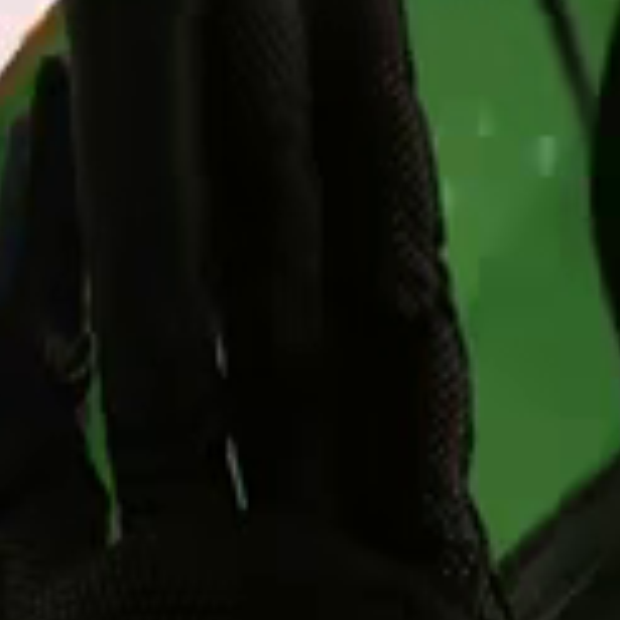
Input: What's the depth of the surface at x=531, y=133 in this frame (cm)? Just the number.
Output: 134.8
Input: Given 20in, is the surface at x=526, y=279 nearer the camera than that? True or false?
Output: false
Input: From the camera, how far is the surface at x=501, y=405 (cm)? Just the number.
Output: 143.8
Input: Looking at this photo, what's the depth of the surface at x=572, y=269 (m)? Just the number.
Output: 1.402
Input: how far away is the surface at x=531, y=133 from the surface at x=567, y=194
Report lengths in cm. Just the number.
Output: 11.7
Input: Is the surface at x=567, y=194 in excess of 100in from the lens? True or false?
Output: false
